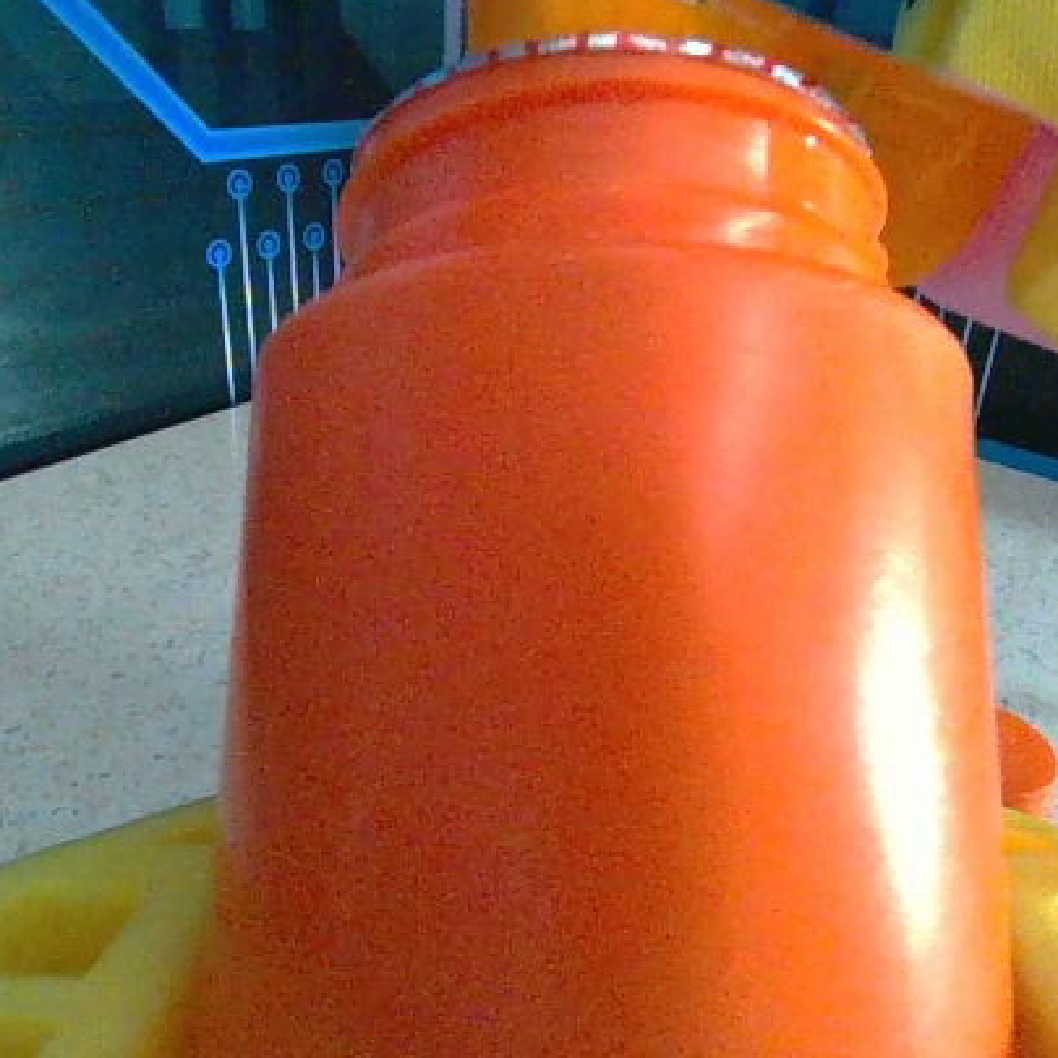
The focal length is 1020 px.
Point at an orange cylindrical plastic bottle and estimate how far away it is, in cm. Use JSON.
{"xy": [615, 787], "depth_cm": 5.0}
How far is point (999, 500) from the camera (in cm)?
56.9
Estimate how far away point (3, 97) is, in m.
0.481
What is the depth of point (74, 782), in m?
0.325
